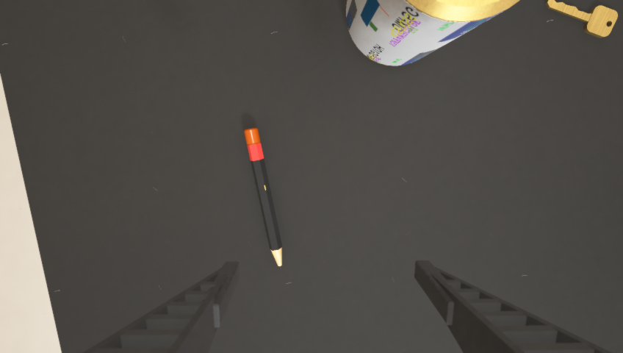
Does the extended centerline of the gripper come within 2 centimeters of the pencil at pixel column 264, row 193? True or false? false
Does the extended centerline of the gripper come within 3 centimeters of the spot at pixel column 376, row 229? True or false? false
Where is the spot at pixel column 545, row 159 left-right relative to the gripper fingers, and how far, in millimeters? Estimate: 181 millimeters right.
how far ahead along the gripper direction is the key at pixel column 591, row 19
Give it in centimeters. About 9.8 centimeters along the axis.
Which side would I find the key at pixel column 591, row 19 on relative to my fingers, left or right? Going by the photo, right.
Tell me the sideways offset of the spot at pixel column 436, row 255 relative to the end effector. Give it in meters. Around 0.101 meters right.
